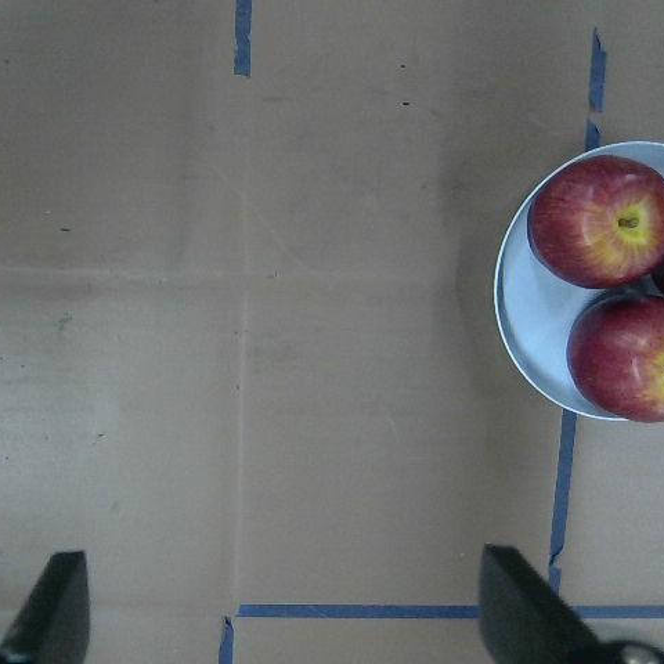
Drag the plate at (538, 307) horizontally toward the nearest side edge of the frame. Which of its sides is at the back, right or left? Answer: left
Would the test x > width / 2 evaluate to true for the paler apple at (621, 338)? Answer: yes
